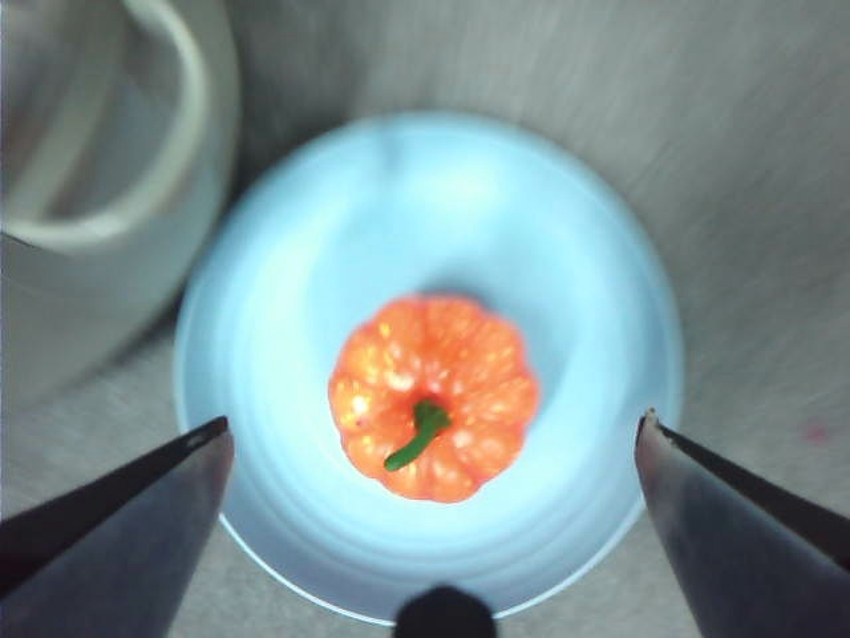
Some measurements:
- If you stood in front of the camera facing into its lens, which hand would be on the side of the sage-green steamer: left or right?
= right
- If I tell the robot to shift its gripper leftward in the camera frame, will that help it reach the sage-green steamer?
= yes
- If this image were a map with north pointing up, which of the orange pumpkin or the sage-green steamer would lie further north?
= the sage-green steamer
